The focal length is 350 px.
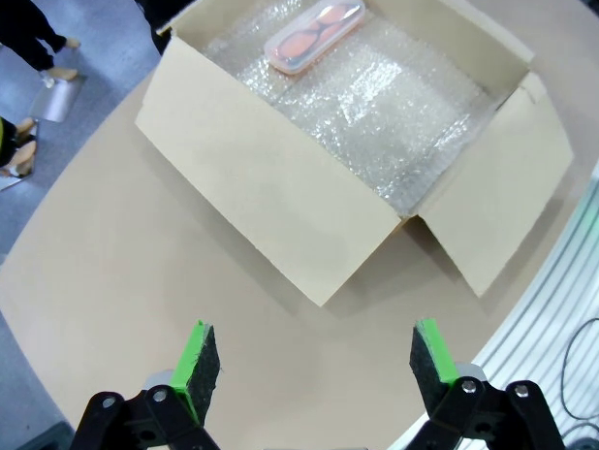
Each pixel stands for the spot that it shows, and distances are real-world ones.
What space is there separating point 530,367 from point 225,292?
0.53 m

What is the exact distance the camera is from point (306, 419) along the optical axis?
370 millimetres

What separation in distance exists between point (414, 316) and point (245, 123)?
0.927ft

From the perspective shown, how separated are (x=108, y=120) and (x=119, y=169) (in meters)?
0.09

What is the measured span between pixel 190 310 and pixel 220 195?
0.484ft

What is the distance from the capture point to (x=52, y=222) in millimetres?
443

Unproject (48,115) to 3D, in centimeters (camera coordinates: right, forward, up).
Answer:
(-142.6, 158.1, 63.1)

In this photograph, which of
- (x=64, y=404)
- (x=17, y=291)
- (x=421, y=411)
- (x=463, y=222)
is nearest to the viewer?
(x=463, y=222)

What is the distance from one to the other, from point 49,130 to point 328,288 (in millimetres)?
1975

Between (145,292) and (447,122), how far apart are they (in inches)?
17.37

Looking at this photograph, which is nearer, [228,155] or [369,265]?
[228,155]

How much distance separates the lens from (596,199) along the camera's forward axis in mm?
527

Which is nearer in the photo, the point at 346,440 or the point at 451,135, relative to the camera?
the point at 346,440

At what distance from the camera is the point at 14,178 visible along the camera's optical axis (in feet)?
5.08

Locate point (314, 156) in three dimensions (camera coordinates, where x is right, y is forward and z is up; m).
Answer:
(0.014, 0.323, 0.064)

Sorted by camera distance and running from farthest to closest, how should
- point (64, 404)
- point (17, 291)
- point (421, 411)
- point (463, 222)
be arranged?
point (17, 291)
point (64, 404)
point (421, 411)
point (463, 222)

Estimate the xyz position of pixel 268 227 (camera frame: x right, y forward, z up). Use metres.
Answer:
(-0.031, 0.353, -0.002)

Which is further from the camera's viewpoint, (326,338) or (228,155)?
(326,338)

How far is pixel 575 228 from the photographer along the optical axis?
518 millimetres

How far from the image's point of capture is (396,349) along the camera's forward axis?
37.7 centimetres

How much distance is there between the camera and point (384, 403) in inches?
14.39

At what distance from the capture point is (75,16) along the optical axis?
1746 mm

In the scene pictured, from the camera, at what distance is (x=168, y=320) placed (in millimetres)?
404
